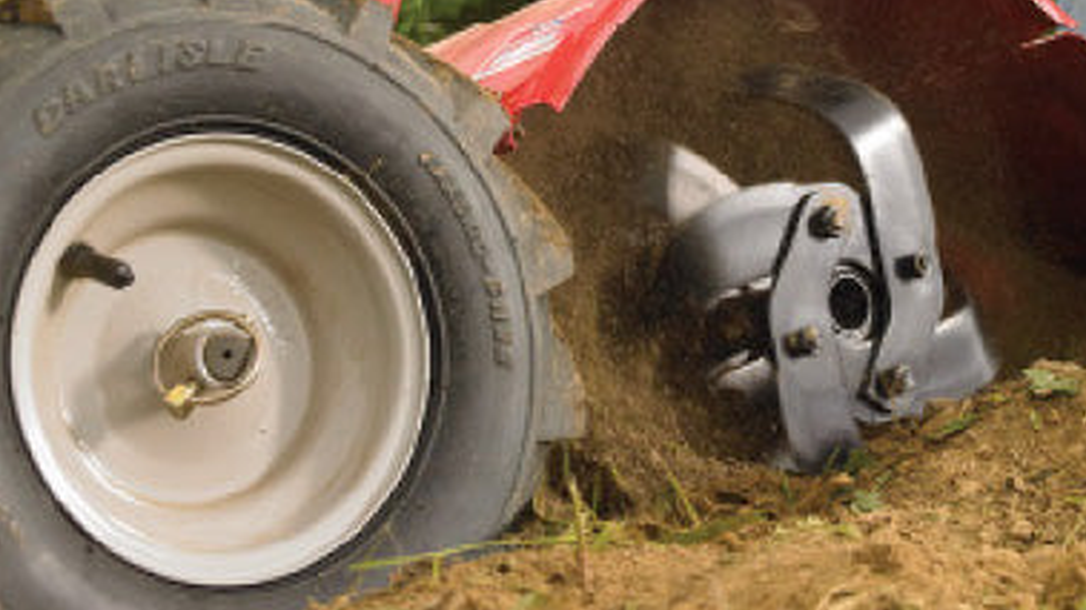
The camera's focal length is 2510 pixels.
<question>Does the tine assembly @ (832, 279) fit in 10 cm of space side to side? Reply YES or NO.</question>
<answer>NO</answer>
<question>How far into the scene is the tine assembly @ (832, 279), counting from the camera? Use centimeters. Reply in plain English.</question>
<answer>Maybe 195 cm.</answer>
